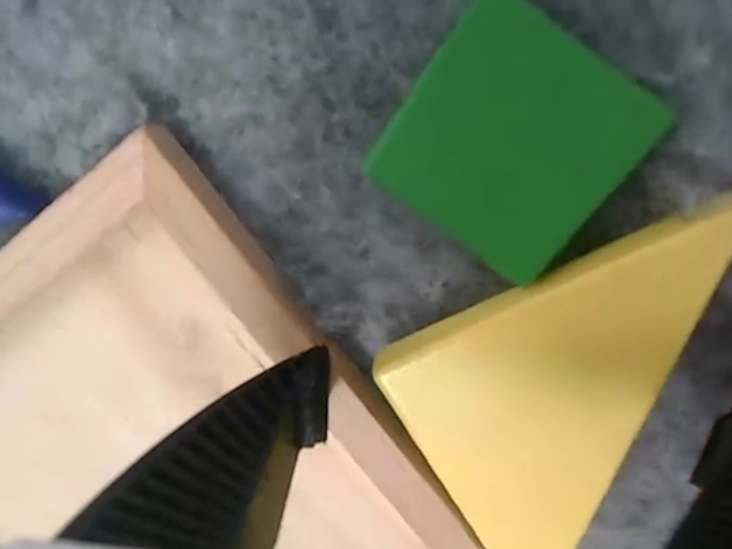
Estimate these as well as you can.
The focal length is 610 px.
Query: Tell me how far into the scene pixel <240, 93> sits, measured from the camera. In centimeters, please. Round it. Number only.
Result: 11
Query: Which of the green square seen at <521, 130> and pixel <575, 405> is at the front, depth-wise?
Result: green square seen at <521, 130>
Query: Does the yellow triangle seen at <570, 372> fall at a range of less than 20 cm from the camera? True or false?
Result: true
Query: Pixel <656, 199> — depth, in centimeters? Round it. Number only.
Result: 11
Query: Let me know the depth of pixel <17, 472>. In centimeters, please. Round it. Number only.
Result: 15
